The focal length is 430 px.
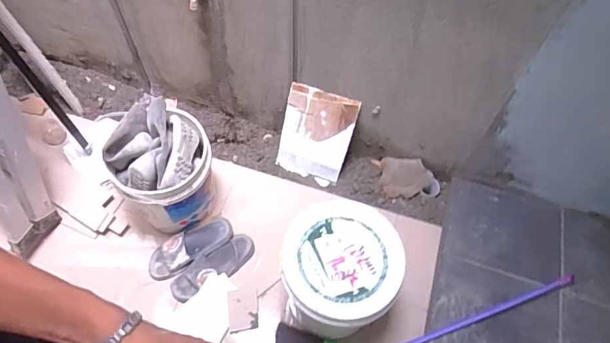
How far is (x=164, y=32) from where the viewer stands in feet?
4.637

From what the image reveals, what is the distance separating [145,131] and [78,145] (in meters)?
0.463

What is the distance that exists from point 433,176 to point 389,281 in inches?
26.88

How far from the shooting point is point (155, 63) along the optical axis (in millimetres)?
1570

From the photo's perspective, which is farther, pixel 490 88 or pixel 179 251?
pixel 179 251

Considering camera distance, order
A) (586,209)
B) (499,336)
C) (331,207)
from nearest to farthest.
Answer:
(331,207) < (499,336) < (586,209)

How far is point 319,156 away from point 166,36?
66.8 centimetres

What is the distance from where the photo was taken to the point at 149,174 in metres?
1.192

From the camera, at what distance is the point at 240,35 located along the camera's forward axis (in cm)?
134.8

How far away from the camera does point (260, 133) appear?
1.709 metres

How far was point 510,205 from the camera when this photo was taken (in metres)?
1.512

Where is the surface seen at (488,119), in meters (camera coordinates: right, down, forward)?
(0.551, -0.155, 1.306)

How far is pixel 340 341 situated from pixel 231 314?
1.105 ft

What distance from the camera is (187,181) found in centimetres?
121.2

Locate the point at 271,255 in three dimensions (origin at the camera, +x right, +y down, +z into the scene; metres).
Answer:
(-0.109, 0.277, 1.430)

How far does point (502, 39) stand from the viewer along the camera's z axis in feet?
3.502

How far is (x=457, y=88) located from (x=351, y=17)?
37.1cm

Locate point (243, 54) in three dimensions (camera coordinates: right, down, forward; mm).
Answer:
(-201, -382, 1406)

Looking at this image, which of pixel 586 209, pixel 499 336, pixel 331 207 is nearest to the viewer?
pixel 331 207

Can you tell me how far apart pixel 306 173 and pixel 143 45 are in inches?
29.05

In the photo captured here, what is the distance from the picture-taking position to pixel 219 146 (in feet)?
5.537

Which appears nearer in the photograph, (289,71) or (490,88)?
(490,88)

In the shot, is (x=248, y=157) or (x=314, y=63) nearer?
(x=314, y=63)
